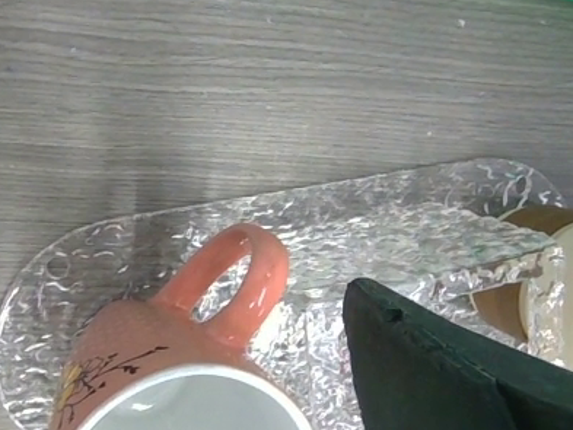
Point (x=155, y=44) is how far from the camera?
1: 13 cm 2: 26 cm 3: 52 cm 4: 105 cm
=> 2: 26 cm
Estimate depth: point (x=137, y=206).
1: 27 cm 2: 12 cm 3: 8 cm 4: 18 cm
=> 1: 27 cm
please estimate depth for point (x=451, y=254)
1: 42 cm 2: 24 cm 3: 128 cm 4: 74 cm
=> 2: 24 cm
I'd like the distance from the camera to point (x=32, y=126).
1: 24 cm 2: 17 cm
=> 1: 24 cm
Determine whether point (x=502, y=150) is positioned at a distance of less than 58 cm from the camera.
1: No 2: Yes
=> 2: Yes
